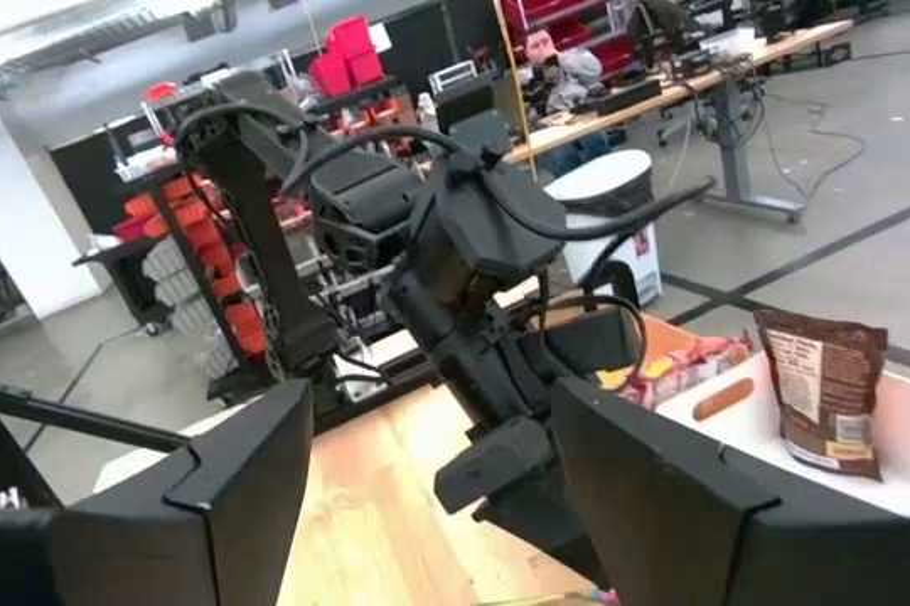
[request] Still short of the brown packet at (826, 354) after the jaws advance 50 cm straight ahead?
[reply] No.
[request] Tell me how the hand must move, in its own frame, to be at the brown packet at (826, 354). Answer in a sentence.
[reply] The fingertips will meet the brown packet at (826, 354) after a gripper-frame move of 0.287 m right, 0.100 m down and 0.228 m forward.
